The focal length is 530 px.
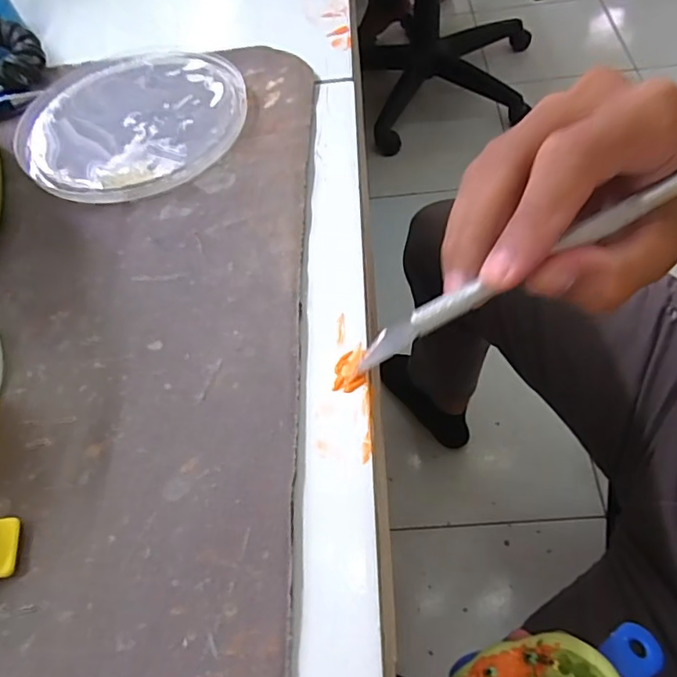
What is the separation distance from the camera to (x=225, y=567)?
0.146 meters

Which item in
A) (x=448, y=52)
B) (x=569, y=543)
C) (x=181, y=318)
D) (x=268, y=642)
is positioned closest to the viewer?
(x=268, y=642)

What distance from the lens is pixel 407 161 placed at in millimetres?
1381

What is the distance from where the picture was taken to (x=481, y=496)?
0.904 meters

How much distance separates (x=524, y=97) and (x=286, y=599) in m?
1.487

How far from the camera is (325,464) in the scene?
0.161m

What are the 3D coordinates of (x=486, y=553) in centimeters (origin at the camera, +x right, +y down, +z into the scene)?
(24.4, 35.5, 86.5)

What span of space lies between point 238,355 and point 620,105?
14.7cm

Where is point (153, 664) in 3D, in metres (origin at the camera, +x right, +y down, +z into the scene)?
(-0.046, 0.082, 0.136)

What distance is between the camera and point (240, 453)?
0.534 feet

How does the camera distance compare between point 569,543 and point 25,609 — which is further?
point 569,543

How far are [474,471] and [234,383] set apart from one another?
0.822 meters

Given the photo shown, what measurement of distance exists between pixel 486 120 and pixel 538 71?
1.264ft

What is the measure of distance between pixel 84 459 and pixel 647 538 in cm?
41.6

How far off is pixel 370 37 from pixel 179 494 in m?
1.702

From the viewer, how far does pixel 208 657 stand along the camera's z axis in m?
0.135

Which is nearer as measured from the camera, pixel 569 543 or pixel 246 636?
pixel 246 636

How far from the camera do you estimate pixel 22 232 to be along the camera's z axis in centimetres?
22.8

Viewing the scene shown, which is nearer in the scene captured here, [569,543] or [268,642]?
[268,642]

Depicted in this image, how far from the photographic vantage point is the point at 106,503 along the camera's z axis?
161mm

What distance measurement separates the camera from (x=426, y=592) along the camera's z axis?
84.0cm

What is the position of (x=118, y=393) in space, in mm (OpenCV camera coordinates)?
(-72, 18, 181)

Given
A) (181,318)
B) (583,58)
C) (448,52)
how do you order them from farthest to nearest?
1. (583,58)
2. (448,52)
3. (181,318)
